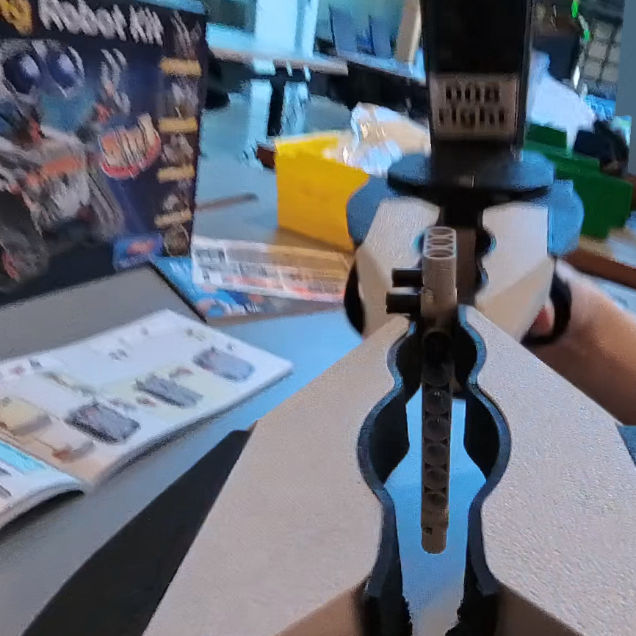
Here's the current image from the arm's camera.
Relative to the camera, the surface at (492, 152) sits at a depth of 272mm.
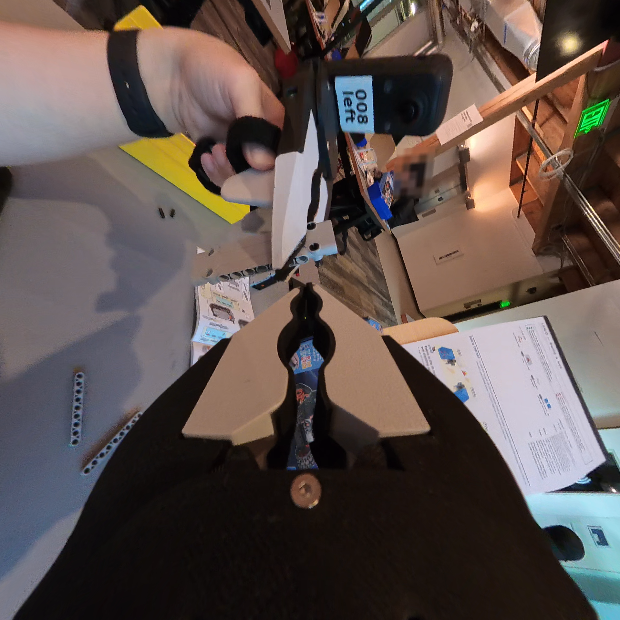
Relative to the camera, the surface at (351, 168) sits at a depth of 2428mm.
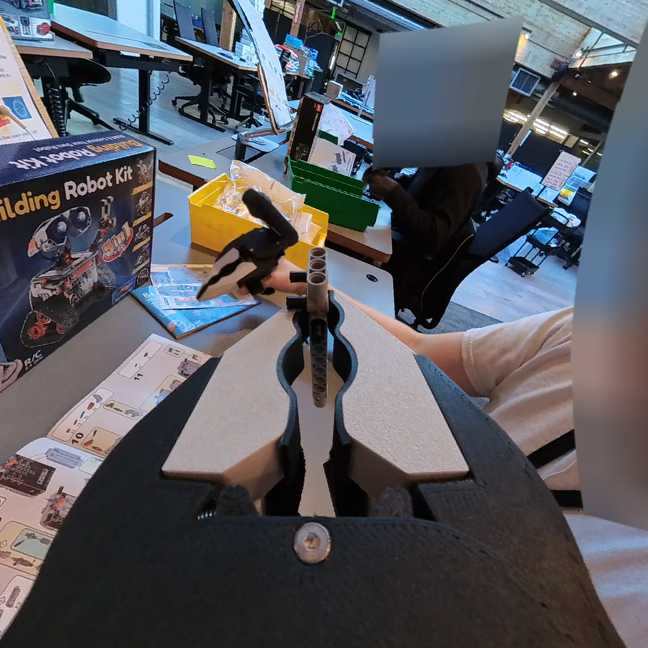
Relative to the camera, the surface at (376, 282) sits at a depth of 852mm.
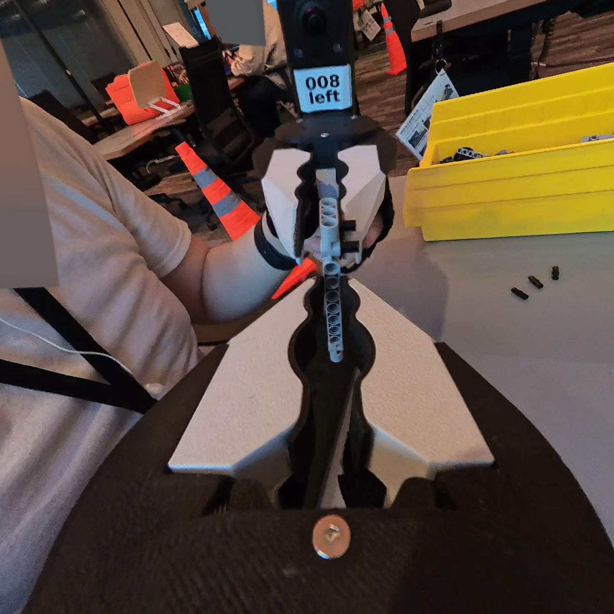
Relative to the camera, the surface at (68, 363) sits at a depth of 270mm.
